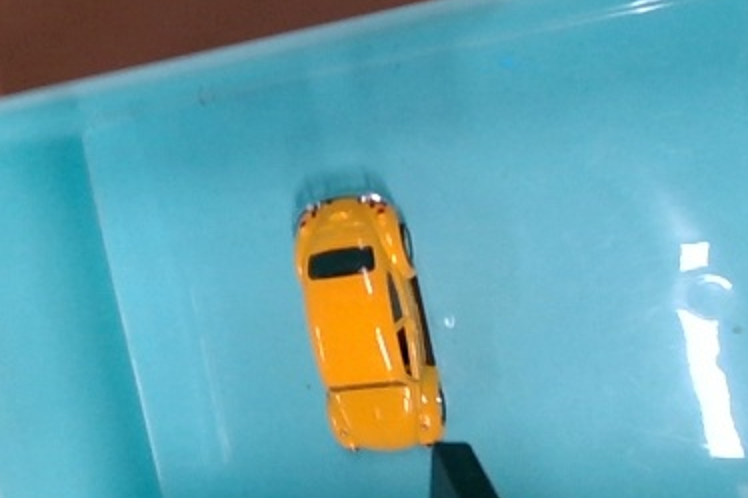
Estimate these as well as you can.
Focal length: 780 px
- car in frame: 1.
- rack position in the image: No rack in view.
